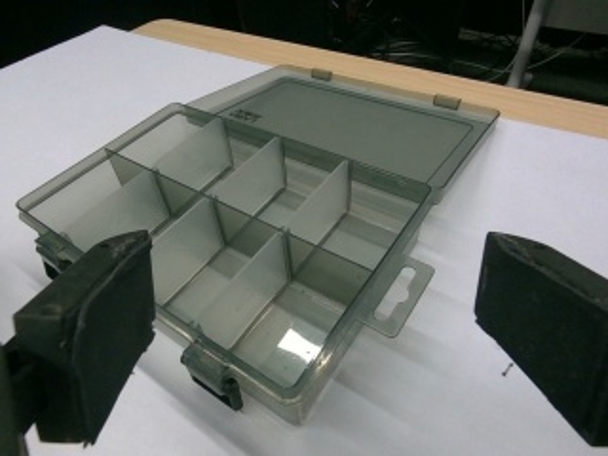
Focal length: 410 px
(1) Which one's nearer, the surface at (358, 303) or the surface at (333, 29)?
1. the surface at (358, 303)
2. the surface at (333, 29)
Solution: 1.
(2) How far apart are the surface at (327, 268) and the surface at (301, 19) in real space, point to point?
1. 1459 millimeters
2. 2483 millimeters
Solution: 1.
(3) For this image, is the surface at (133, 211) less than 120 millimeters away from the camera?
1. Yes
2. No
Solution: 2.
